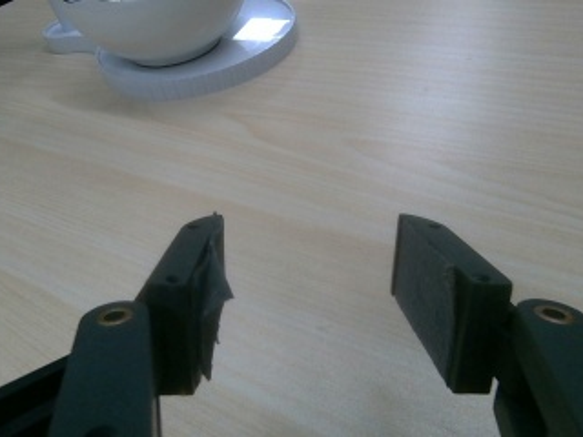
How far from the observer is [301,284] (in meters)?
0.167

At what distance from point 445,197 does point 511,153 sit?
47 millimetres

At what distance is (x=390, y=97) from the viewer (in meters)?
0.250

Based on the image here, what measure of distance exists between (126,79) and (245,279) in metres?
0.200

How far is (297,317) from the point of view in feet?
0.517

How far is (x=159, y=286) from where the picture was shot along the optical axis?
70mm

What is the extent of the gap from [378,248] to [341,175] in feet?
0.164

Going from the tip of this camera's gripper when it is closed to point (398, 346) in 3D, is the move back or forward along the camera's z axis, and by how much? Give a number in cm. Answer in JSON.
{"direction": "forward", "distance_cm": 3.3}

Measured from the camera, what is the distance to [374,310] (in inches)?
6.14

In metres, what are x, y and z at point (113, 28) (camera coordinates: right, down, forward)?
(-0.117, -0.125, 0.254)

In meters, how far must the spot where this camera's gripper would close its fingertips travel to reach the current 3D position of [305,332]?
0.055

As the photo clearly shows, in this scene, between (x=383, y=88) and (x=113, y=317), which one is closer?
(x=113, y=317)

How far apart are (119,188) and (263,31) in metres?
0.172

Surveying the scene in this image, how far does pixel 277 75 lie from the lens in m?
0.287

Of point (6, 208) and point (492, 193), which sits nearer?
point (492, 193)

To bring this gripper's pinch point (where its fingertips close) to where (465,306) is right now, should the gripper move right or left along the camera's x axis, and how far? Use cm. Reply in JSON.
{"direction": "right", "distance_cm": 2.7}

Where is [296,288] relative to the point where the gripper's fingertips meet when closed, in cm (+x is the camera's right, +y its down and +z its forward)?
(-0.2, 2.3, 5.4)

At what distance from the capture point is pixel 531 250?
6.52 inches

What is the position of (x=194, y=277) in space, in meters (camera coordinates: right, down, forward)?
(-0.019, 0.011, 0.075)

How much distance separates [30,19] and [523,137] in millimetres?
526

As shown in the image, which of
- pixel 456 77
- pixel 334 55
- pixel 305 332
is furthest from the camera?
pixel 334 55

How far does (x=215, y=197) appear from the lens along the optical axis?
209 mm

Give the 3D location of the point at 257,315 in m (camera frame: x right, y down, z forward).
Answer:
(-0.014, 0.039, 0.160)

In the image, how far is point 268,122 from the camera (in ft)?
0.815

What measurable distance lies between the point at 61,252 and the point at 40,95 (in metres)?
0.191

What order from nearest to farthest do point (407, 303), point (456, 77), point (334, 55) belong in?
point (407, 303), point (456, 77), point (334, 55)

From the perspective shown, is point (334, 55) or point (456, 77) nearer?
point (456, 77)
